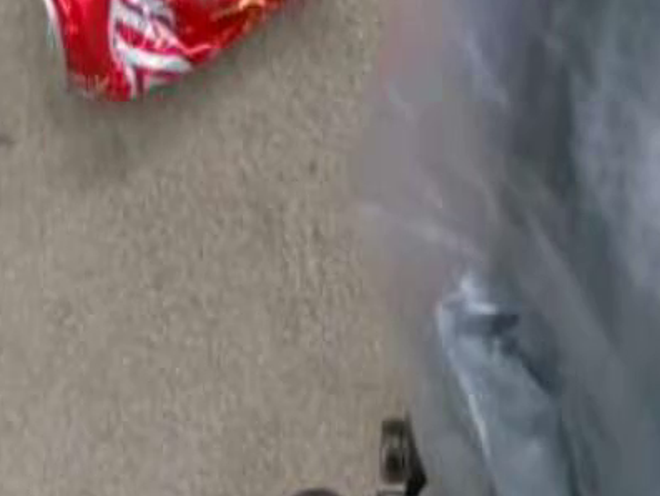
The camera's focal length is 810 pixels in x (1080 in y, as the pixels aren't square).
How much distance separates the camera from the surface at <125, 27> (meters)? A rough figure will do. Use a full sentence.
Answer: The camera sees the surface at <125, 27> at a depth of 0.36 meters.
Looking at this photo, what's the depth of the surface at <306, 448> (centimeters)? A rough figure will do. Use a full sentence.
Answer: From where the picture was taken, the surface at <306, 448> is about 40 centimeters away.
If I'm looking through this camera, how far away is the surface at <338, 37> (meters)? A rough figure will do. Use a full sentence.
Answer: From the lens, the surface at <338, 37> is about 0.41 meters away.
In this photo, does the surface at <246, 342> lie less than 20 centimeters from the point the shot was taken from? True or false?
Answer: False
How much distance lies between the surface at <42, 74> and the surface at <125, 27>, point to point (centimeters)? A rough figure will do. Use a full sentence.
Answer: As the crow flies, the surface at <42, 74> to the surface at <125, 27> is 4 centimeters.
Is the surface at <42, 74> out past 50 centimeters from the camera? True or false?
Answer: False
